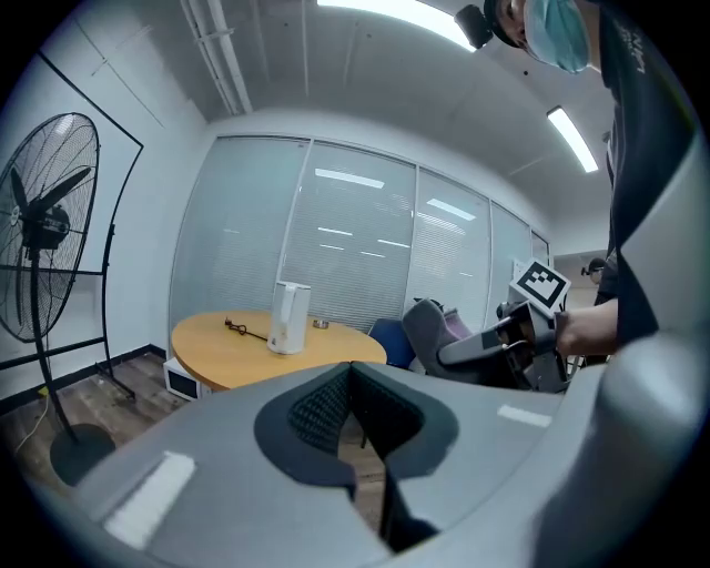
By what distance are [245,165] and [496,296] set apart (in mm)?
3004

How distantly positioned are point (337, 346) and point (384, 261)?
2.915ft

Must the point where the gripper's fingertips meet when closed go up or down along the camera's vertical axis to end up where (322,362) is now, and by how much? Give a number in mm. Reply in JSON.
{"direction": "down", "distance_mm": 229}

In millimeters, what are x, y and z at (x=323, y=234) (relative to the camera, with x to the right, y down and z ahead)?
(-244, -395, 1327)

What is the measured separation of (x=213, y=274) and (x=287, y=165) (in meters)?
1.14

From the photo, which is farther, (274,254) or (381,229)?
(381,229)

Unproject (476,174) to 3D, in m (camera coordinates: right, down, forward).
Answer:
(1.534, -1.349, 1.590)

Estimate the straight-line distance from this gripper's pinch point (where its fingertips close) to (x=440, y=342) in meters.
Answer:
0.13

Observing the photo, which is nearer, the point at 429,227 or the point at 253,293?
the point at 253,293

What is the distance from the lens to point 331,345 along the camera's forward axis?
0.75 metres

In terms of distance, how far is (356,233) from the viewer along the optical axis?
1370 millimetres

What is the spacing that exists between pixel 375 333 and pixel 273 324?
895 mm

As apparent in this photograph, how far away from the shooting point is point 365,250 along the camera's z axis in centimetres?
138.4

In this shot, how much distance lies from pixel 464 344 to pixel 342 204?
140.9 cm

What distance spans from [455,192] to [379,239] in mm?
1091

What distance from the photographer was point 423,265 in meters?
1.47

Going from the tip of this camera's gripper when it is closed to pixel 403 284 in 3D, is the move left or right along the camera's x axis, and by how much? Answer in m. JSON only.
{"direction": "right", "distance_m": 0.434}

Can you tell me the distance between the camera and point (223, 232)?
1.17m

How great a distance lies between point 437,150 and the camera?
1.50 metres

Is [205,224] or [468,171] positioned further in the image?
[468,171]

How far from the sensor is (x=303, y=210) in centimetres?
129.6

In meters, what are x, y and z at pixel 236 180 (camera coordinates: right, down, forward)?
(-1.036, -0.916, 1.178)

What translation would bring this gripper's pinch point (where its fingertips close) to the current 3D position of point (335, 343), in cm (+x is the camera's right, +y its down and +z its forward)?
(-9.4, 24.3, 67.7)

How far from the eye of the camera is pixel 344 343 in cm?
80.8

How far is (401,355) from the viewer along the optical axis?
1.25 m
